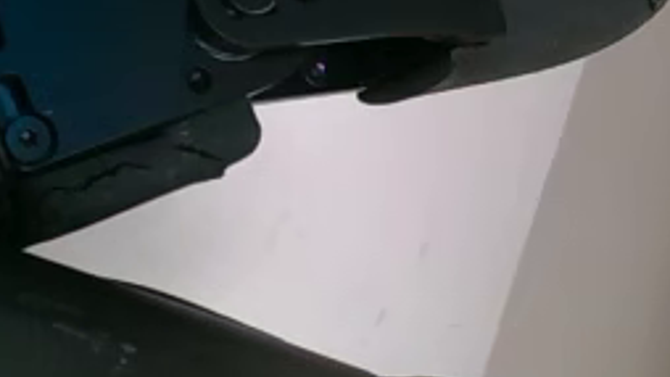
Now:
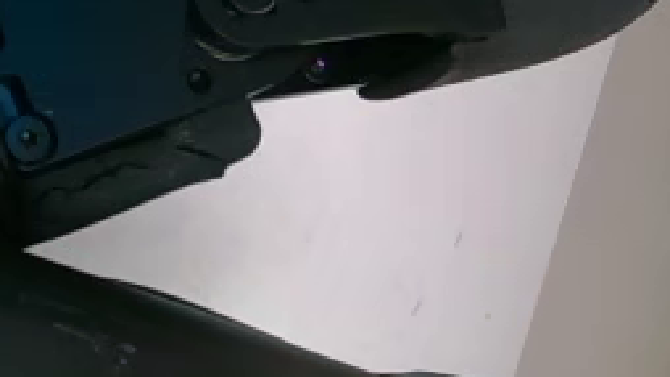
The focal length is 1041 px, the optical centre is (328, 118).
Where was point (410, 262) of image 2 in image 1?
[375, 270]
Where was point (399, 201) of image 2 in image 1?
[365, 209]
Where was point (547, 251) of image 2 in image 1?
[516, 261]
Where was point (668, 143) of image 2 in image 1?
[640, 155]
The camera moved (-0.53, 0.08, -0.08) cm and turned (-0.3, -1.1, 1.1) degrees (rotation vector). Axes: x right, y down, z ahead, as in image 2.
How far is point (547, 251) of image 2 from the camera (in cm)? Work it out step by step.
Same point in image 1: (516, 261)
Lens distortion: small
Corrected for the turn = (516, 261) rotated by (0.3, 1.1, -1.1) degrees = (539, 252)
Disparity in x = 539 - 547 = -8 px, too small to triangulate
Estimated depth ≈ 72.5 cm
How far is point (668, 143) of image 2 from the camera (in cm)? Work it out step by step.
Same point in image 1: (640, 155)
Lens distortion: small
Corrected for the turn = (640, 155) rotated by (0.3, 1.1, -1.1) degrees = (662, 144)
Disparity in x = 662 - 668 = -6 px, too small to triangulate
Estimated depth ≈ 100.4 cm
